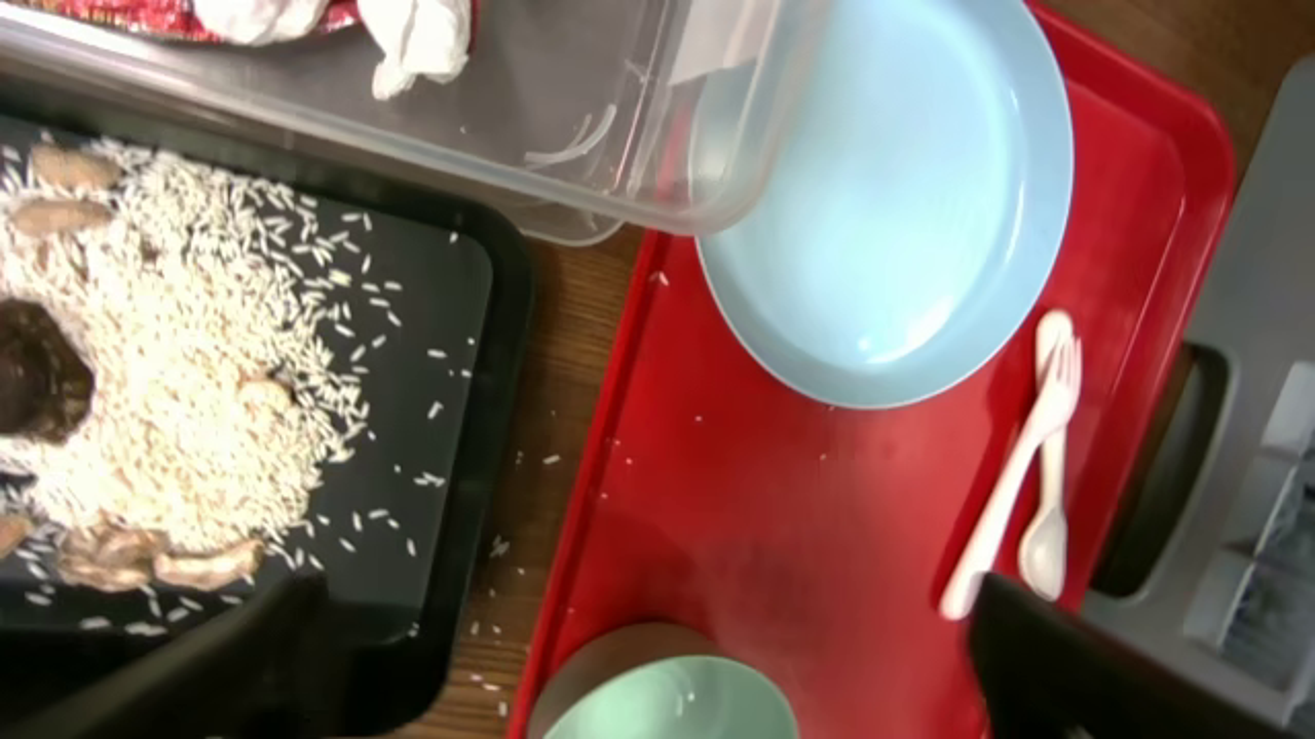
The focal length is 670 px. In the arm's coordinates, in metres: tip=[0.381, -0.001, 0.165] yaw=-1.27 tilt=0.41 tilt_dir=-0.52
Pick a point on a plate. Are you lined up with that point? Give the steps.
Plate: at (878, 274)
Where the gripper would land: (522, 378)
Error right in the picture ~ 0.157 m
Error up in the picture ~ 0.041 m
Picture right, in the arm's axes = (cos(yaw), sin(yaw)) = (cos(-1.27), sin(-1.27)) = (0.296, -0.955)
Picture up, in the arm's axes = (-sin(yaw), cos(yaw)) = (0.955, 0.296)
Move = error right * picture right + error up * picture up = 0.157 * (0.296, -0.955) + 0.041 * (0.955, 0.296) = (0.086, -0.138) m
Goal = tip + move = (0.381, -0.001) + (0.086, -0.138) = (0.467, -0.139) m
Length of the move = sqrt(0.086**2 + (-0.138)**2) = 0.163 m
Lined up (within 0.02 m)? 0.163 >= 0.02, so no
